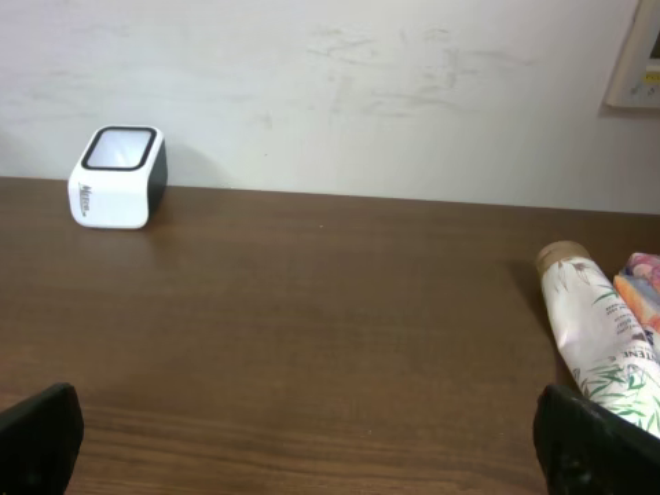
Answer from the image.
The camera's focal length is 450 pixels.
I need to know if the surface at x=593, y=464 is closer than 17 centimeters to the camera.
yes
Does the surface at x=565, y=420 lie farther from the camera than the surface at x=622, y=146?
no
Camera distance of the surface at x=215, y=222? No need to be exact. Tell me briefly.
About 53 centimeters from the camera.
